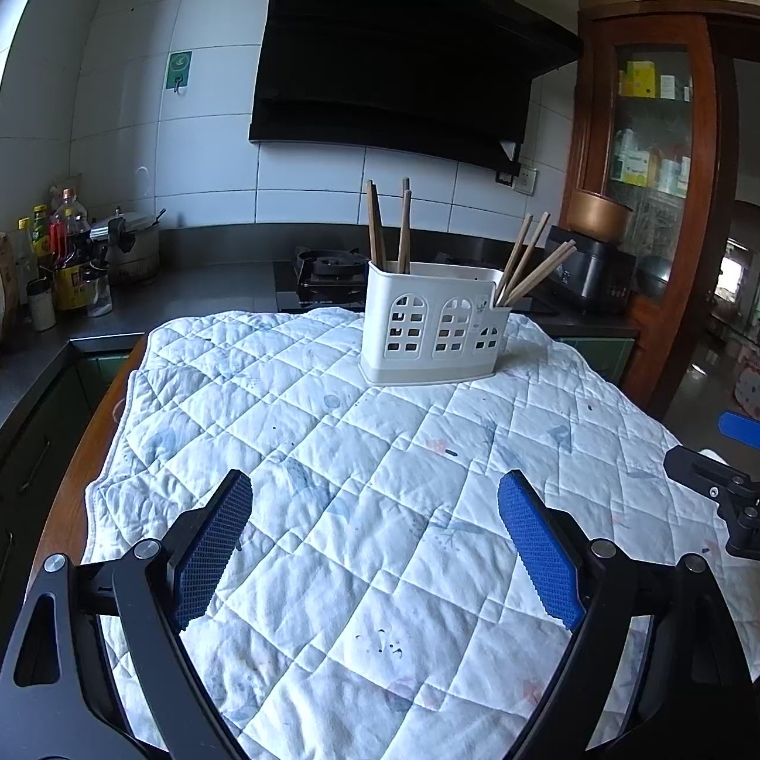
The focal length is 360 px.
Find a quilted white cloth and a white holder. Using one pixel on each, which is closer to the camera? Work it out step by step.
Quilted white cloth: at (375, 618), depth ≈ 19.8 cm
White holder: at (434, 327), depth ≈ 42.7 cm
Depths: 19.8 < 42.7
Closer: quilted white cloth
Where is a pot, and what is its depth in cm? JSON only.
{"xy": [596, 216], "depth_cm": 87.9}
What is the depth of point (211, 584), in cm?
7.3
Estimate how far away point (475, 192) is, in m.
1.14
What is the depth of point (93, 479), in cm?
26.1
